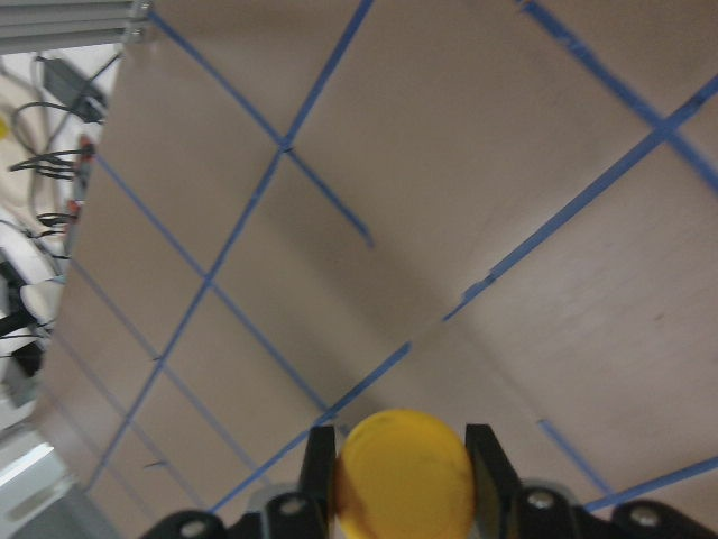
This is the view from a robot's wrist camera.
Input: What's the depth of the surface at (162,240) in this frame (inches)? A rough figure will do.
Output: About 28 in.
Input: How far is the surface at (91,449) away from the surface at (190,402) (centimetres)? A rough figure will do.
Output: About 51 cm.
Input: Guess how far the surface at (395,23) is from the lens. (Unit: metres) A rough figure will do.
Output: About 0.43 m.
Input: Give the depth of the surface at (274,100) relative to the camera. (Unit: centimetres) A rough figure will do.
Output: About 52 cm.
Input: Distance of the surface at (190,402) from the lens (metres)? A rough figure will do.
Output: About 0.86 m.
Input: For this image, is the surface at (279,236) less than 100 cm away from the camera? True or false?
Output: True.
